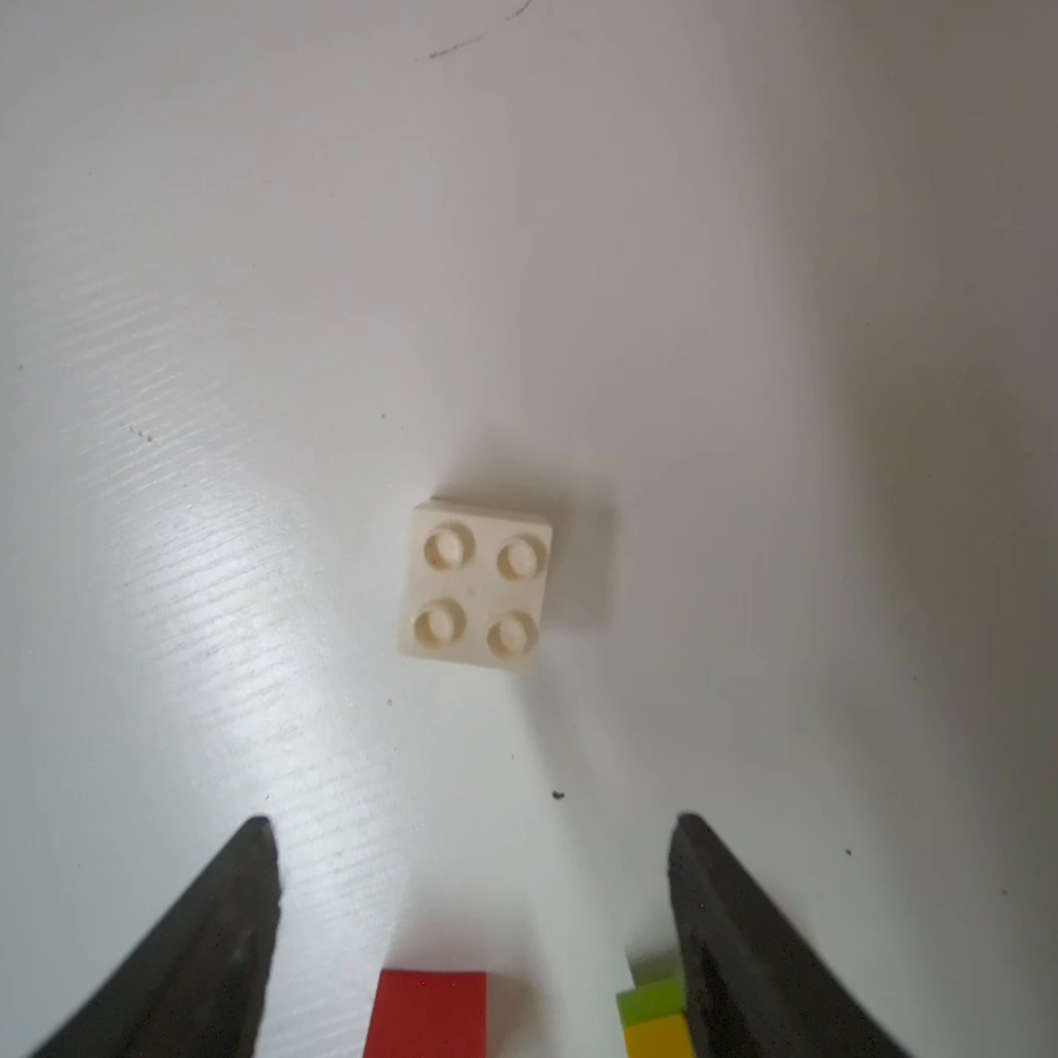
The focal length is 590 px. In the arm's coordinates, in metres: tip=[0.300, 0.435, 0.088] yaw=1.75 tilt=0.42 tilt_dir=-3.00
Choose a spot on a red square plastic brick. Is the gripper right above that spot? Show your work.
Red square plastic brick: at (428, 1008)
Spot straight below the gripper: (473, 702)
Error right in the picture: about -0.012 m
Error up in the picture: about -0.078 m
Picture right, in the arm's axes = (cos(yaw), sin(yaw)) = (cos(1.75), sin(1.75)) = (-0.178, 0.984)
Picture up, in the arm's axes = (-sin(yaw), cos(yaw)) = (-0.984, -0.178)
Move = error right * picture right + error up * picture up = -0.012 * (-0.178, 0.984) + (-0.078) * (-0.984, -0.178) = (0.079, 0.002) m
New position = tip + move = (0.300, 0.435) + (0.079, 0.002) = (0.379, 0.437) m
Distance to move = sqrt(0.079^2 + 0.002^2) = 0.079 m
Lined up (within 0.02 m)? 0.079 >= 0.02, so no
